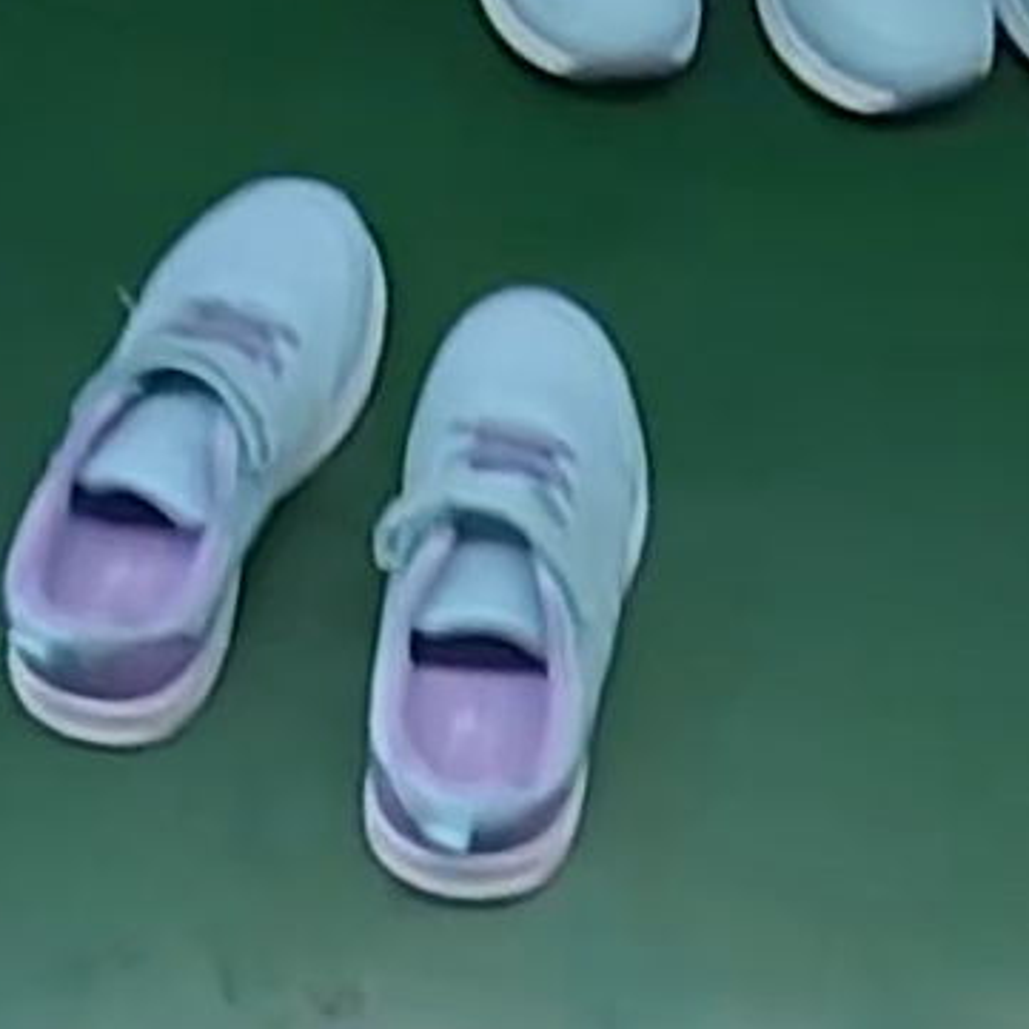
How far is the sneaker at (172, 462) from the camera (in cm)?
65.5
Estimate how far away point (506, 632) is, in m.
0.600
